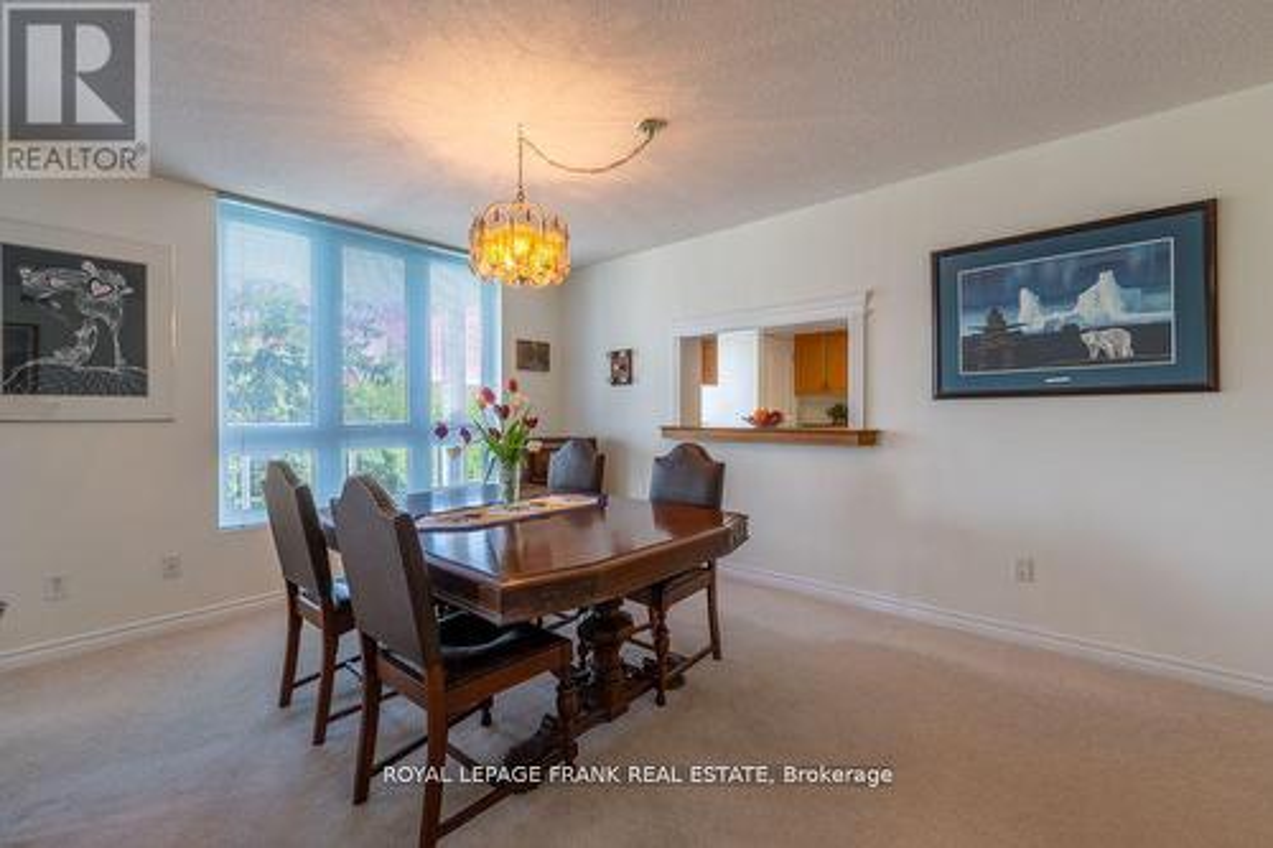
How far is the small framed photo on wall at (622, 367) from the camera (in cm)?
458.6
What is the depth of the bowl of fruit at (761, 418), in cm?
382.8
